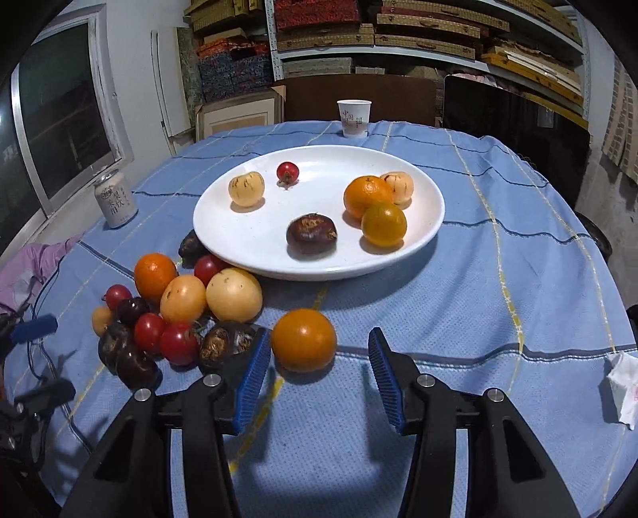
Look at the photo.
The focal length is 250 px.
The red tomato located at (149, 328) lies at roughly 140 millimetres from the camera.
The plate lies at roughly 227 millimetres from the camera.
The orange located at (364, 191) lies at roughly 210 millimetres from the camera.
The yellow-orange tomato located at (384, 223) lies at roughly 186 millimetres from the camera.
